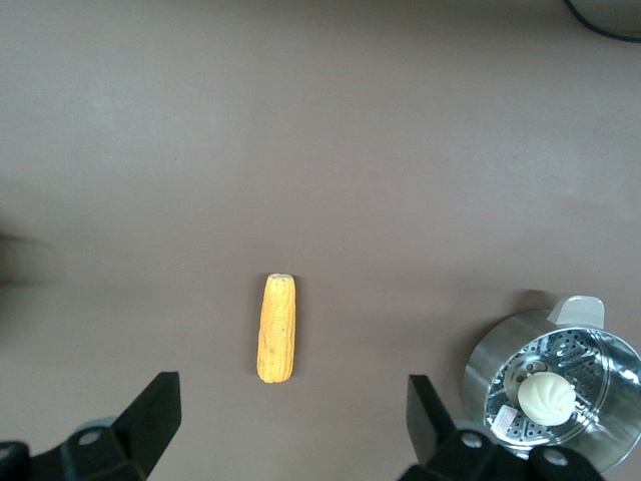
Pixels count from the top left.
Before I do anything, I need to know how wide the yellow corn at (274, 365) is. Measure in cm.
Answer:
about 4.6 cm
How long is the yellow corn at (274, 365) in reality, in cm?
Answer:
about 15.5 cm
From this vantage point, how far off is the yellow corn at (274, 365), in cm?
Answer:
about 53.4 cm
